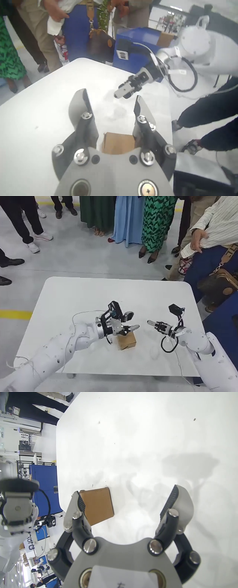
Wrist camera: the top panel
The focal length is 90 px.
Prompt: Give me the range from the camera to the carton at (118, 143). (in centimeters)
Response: About 23.2 cm.

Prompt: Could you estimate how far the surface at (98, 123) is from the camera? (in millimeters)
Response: About 300 mm.

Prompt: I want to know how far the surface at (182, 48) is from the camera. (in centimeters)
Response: About 20.7 cm.

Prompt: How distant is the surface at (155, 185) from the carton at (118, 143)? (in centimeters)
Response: About 20.0 cm.

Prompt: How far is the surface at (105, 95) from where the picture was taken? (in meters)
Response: About 0.390 m.

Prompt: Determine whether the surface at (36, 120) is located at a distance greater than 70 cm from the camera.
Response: No.

